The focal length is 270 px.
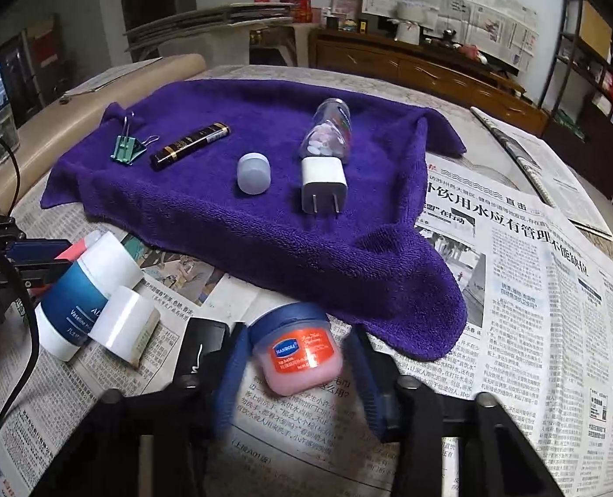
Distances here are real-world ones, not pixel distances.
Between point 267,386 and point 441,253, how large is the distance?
13.2cm

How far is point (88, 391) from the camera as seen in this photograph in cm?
9.5

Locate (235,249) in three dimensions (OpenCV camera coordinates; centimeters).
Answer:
(-3.5, 0.0, 13.1)

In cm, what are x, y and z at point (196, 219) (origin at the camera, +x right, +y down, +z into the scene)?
(-5.6, -1.5, 12.9)

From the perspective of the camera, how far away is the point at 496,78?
122.1 cm

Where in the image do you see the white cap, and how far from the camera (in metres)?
[124,325], 0.096 metres

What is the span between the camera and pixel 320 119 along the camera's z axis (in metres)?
0.211

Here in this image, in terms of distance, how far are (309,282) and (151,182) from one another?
16.7cm

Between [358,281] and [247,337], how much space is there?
2.14 inches

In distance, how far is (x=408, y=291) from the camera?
11.7 centimetres

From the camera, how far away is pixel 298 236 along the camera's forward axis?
0.117m

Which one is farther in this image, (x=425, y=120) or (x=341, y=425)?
(x=425, y=120)

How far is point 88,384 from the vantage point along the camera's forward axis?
0.098m

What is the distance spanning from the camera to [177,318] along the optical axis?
0.128 meters

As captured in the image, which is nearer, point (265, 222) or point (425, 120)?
point (265, 222)

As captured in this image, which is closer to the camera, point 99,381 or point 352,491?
point 352,491

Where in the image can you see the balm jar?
(296, 347)

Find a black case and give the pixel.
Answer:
(202, 347)

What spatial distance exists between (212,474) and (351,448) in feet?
0.207

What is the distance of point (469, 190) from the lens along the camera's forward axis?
0.209m
